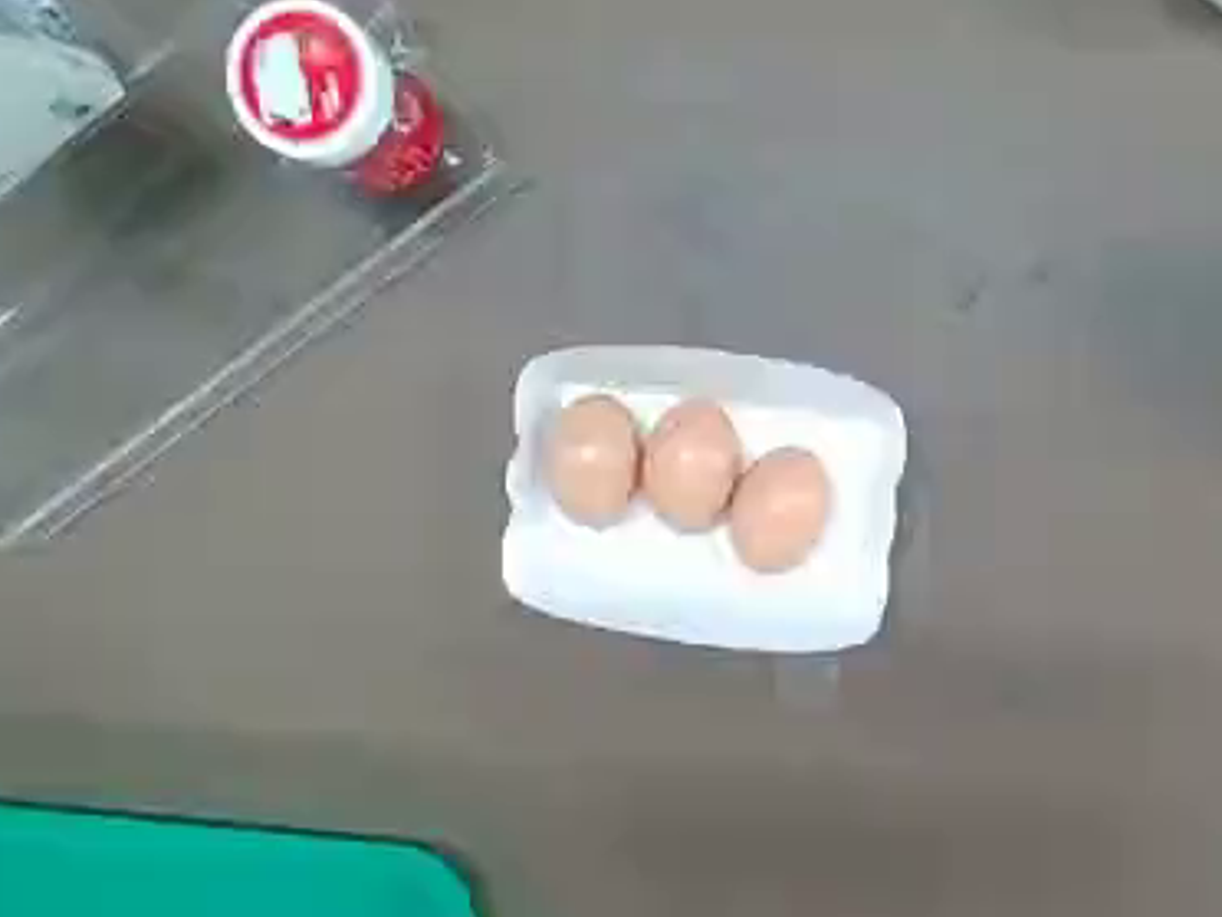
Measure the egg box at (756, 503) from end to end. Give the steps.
True size ~ 17.4 cm
Edges: (508, 473), (896, 521)
Apparent size = sqrt((896 - 508)**2 + (521 - 473)**2) = 391 px
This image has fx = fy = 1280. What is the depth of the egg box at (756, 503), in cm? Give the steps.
Depth = focal length * true size / apparent size = 1280 * 17.4 / 391 = 57.0 cm
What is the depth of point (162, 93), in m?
0.553
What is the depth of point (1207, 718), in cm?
60.3
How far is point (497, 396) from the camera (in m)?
0.578
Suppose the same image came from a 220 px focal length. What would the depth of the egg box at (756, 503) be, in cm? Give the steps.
Depth = focal length * true size / apparent size = 220 * 17.4 / 391 = 9.8 cm
